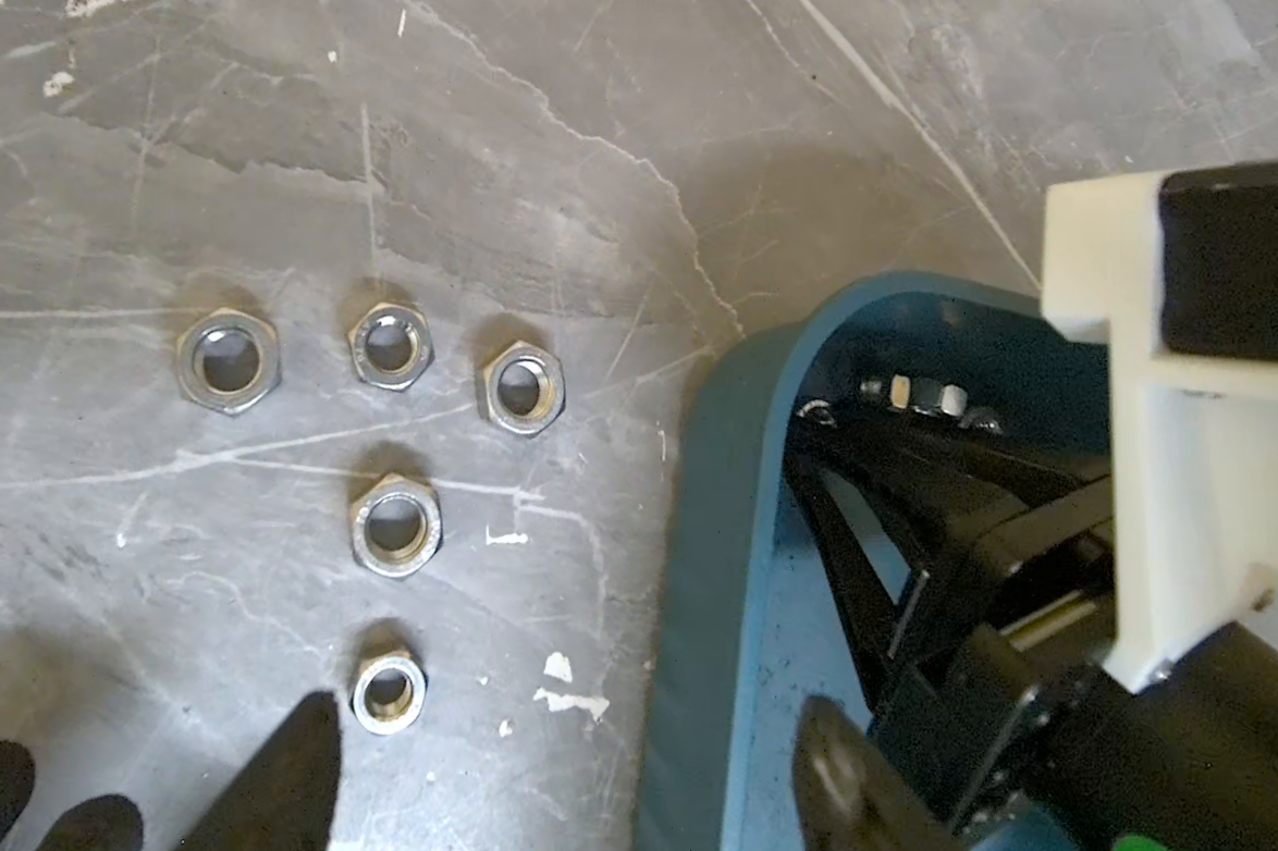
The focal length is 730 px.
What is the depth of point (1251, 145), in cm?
34.7
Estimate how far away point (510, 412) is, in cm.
21.2
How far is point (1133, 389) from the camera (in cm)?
12.9
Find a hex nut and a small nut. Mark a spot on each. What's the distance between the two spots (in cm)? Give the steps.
Hex nut: at (386, 703), depth ≈ 19.8 cm
Small nut: at (393, 340), depth ≈ 20.6 cm
Offset across the image ≈ 9.2 cm
Depth offset = 20.6 - 19.8 = 0.8 cm
Distance = √(offset across the image² + depth offset²) = √(9.2² + 0.8²) = 9.2 cm
